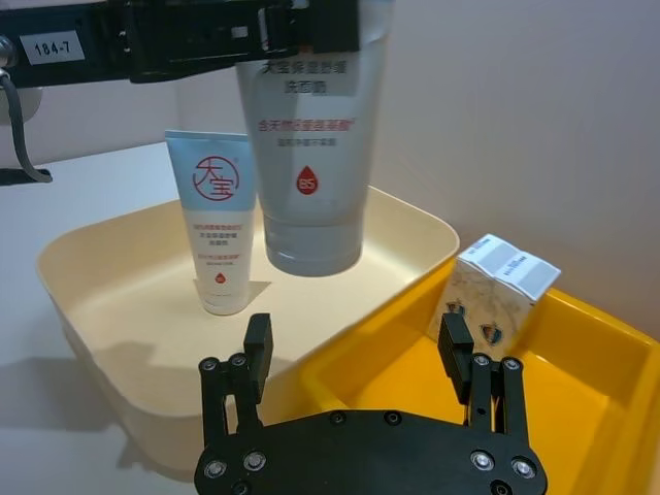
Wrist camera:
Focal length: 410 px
Can you tell whether the tube at [211, 164] is broader than 4.3 inches? Write 1 for yes and 0 for no.
=> 0
So how far away from us is the small yellow bin in this picture?
=> 14.1 inches
